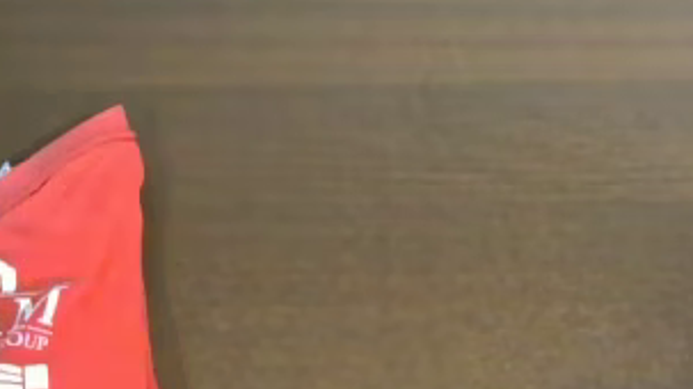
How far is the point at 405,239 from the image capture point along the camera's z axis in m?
0.442

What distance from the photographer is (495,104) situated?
509 millimetres

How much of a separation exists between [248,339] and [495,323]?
0.136m

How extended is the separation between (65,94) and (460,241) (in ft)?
0.949

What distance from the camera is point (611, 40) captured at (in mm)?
550

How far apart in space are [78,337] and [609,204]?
317 mm

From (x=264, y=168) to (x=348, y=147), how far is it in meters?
0.057

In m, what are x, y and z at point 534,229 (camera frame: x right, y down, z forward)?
(0.112, 0.022, 0.448)

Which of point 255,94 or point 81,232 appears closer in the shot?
point 81,232

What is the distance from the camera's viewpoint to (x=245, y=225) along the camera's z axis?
44.6cm

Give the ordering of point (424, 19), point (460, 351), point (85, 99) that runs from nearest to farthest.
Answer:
point (460, 351) < point (85, 99) < point (424, 19)

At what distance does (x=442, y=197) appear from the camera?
46.1 centimetres

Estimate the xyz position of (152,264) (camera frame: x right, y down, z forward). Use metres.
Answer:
(-0.114, 0.041, 0.430)

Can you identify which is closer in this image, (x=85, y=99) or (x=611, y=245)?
(x=611, y=245)

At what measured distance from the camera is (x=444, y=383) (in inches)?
15.23

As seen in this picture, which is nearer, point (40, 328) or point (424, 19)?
point (40, 328)

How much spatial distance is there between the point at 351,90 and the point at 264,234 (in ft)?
0.429

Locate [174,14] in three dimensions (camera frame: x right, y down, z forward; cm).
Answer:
(-13.0, -13.5, 56.4)

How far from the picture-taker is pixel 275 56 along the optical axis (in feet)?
1.760

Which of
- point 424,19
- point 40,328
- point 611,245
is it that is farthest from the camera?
point 424,19

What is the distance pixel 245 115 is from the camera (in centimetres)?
50.2

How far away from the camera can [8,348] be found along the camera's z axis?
356 mm

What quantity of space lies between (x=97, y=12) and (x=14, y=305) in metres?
0.271
